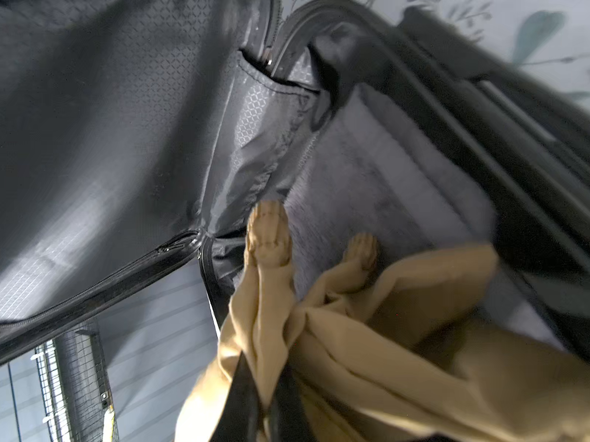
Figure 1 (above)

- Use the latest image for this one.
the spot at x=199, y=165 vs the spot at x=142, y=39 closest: The spot at x=142, y=39.
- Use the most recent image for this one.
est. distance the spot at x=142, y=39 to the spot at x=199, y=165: 13.1 centimetres.
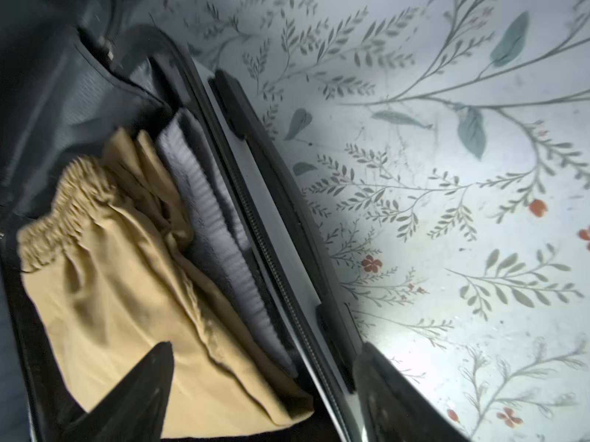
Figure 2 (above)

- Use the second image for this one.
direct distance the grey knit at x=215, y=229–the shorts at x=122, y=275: 6.9 centimetres.
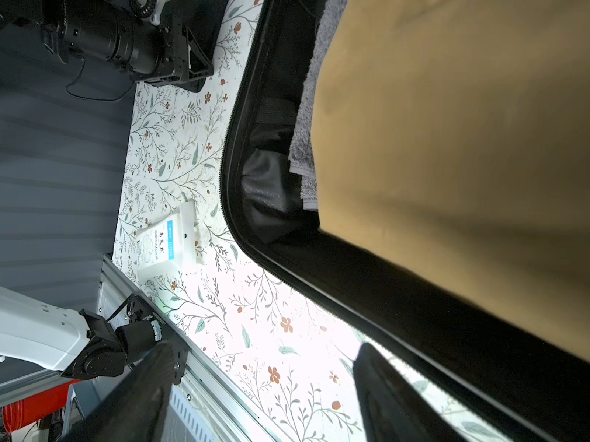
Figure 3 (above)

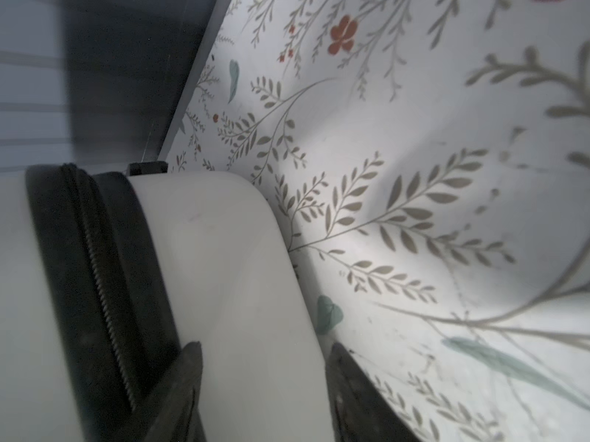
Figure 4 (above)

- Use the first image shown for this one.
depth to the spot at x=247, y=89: 19.5 centimetres.
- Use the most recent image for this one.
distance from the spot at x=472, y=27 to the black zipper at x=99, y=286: 14.5 centimetres.
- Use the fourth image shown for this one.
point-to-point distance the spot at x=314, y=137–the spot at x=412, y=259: 7.5 centimetres.
